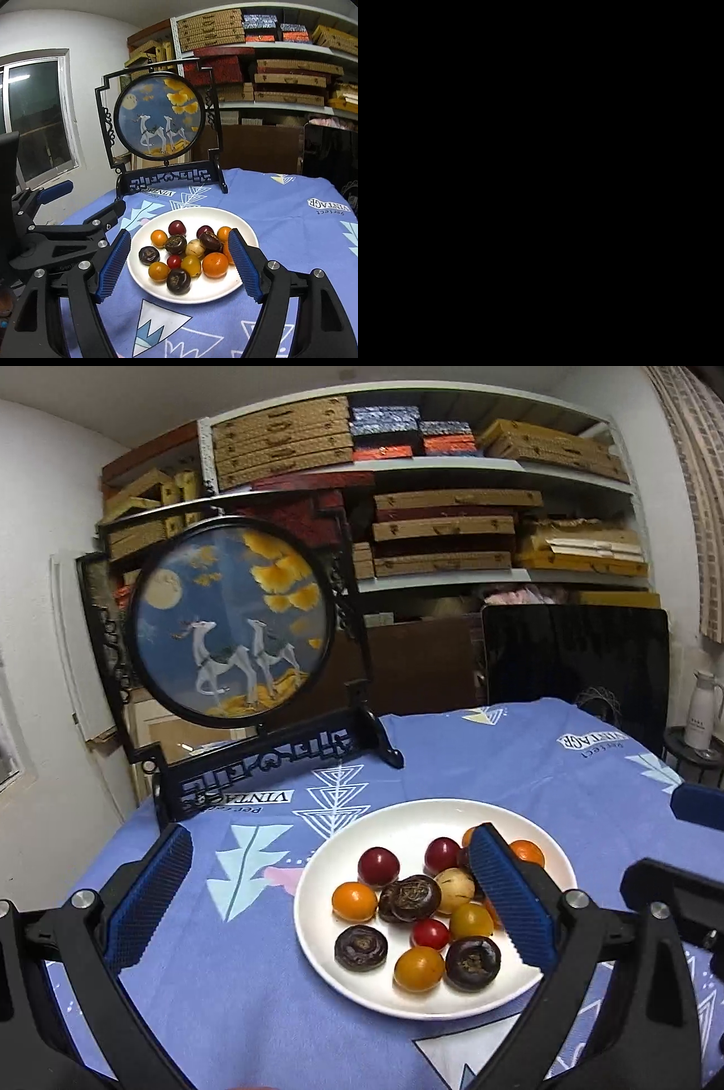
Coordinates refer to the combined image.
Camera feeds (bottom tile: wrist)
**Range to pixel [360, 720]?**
22.8 inches

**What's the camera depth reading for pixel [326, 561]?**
18.9 inches

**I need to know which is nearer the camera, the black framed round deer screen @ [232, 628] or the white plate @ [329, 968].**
the white plate

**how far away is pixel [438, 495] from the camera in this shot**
42.4 inches

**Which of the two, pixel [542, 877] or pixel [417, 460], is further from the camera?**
pixel [417, 460]

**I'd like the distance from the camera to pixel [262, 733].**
19.4 inches

